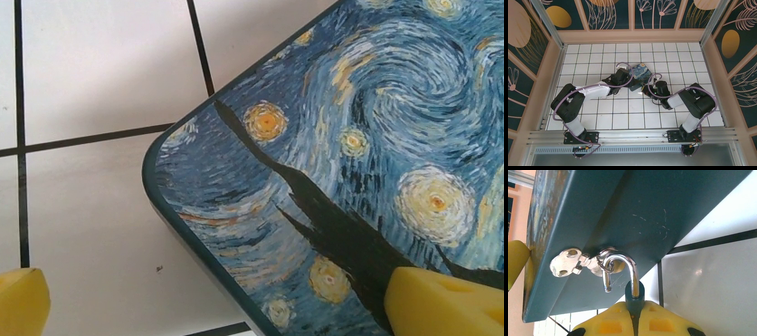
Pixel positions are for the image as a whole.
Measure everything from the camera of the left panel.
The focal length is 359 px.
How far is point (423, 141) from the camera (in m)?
0.11
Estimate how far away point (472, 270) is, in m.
0.10
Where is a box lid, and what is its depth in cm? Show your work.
Position in the image: (359, 137)
Edge pixels: (296, 33), (483, 276)
Apparent span = √((483 - 296)² + (276 - 33)²) = 307 px
Actual span ≈ 8.9 cm
Depth = focal length · actual span / apparent span = 359 · 8.9 / 307 = 10.4 cm
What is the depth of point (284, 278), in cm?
9.2
